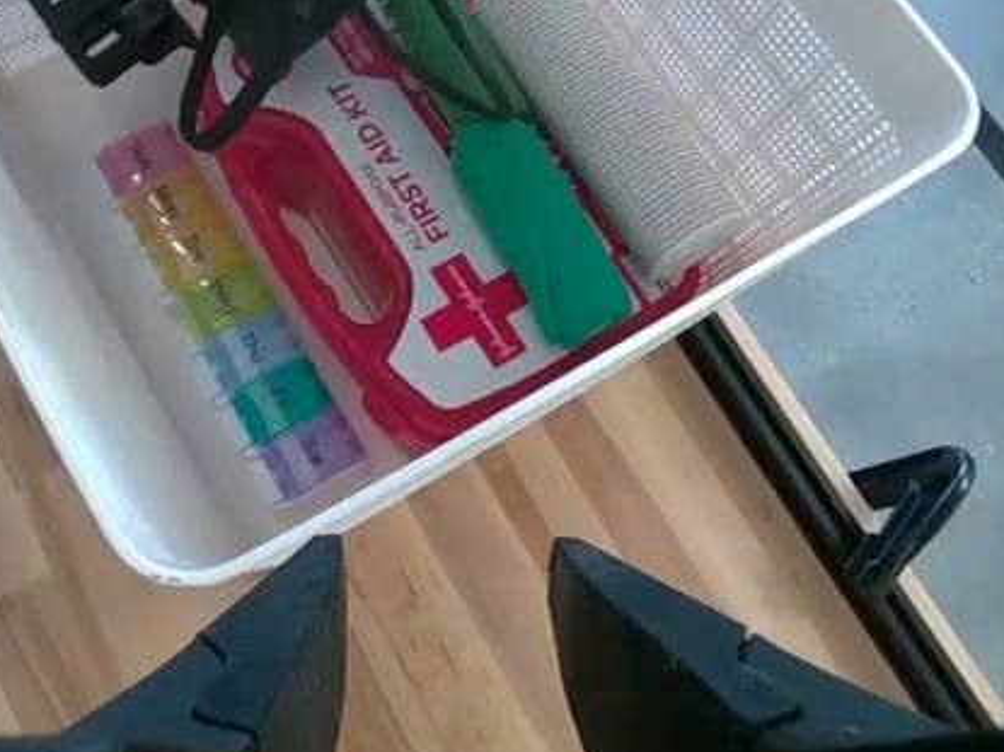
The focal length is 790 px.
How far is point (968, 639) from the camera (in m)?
1.29
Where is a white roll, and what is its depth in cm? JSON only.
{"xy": [625, 117], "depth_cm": 35.5}
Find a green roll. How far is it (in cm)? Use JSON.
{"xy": [528, 216], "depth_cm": 35.9}
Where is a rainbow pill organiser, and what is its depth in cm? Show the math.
Pixel: (231, 322)
Edges: (188, 329), (266, 285)
Apparent size = sqrt((266 - 188)**2 + (329 - 285)**2) = 90 px
True size ~ 4.8 cm
Depth = focal length * true size / apparent size = 790 * 4.8 / 90 = 42.1 cm
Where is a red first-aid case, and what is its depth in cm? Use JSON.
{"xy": [371, 226], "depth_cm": 37.7}
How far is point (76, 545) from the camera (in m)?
0.41
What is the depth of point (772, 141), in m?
0.33
